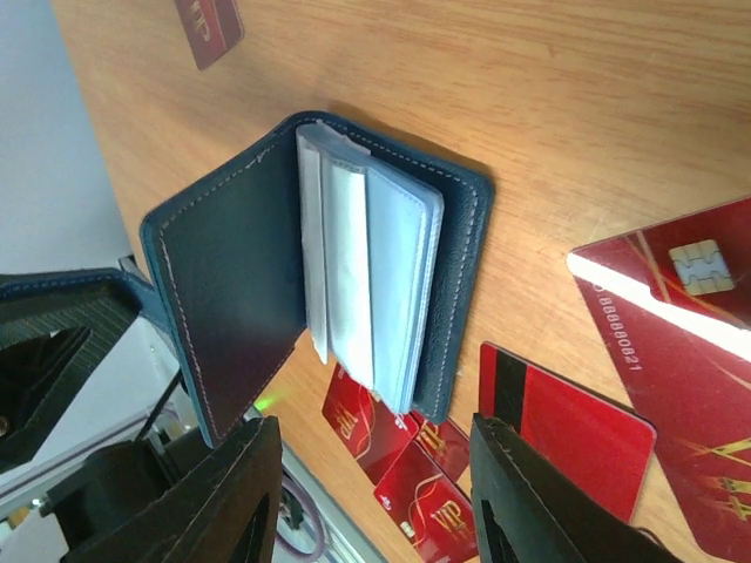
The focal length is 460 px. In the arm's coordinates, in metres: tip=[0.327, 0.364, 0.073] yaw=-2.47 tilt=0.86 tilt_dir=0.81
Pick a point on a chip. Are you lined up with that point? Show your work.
Chip: pixel (692, 283)
Where the gripper would land, going straight down: (538, 324)
Error right in the image ≈ 0.031 m
Error up in the image ≈ 0.028 m
Image right, in the arm's axes = (cos(yaw), sin(yaw)) = (cos(-2.47), sin(-2.47)) = (-0.783, -0.622)
Image up, in the arm's axes = (-sin(yaw), cos(yaw)) = (0.622, -0.783)
Move = error right × image right + error up × image up = 0.031 × (-0.783, -0.622) + 0.028 × (0.622, -0.783) = (-0.007, -0.041) m
New position = tip + move = (0.327, 0.364) + (-0.007, -0.041) = (0.320, 0.323) m
Length of the move = √((-0.007)² + (-0.041)²) = 0.042 m
Lined up (within 0.02 m)? 0.042 ≥ 0.02, so no
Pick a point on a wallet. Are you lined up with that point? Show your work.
Wallet: pixel (229, 283)
Where the gripper would land, going straight down: (538, 324)
Error right in the image ≈ -0.075 m
Error up in the image ≈ 0.000 m
Image right, in the arm's axes = (cos(yaw), sin(yaw)) = (cos(-2.47), sin(-2.47)) = (-0.783, -0.622)
Image up, in the arm's axes = (-sin(yaw), cos(yaw)) = (0.622, -0.783)
Move = error right × image right + error up × image up = -0.075 × (-0.783, -0.622) + 0.000 × (0.622, -0.783) = (0.059, 0.047) m
New position = tip + move = (0.327, 0.364) + (0.059, 0.047) = (0.386, 0.411) m
Length of the move = √(0.059² + 0.047²) = 0.075 m
Lined up (within 0.02 m)? 0.075 ≥ 0.02, so no
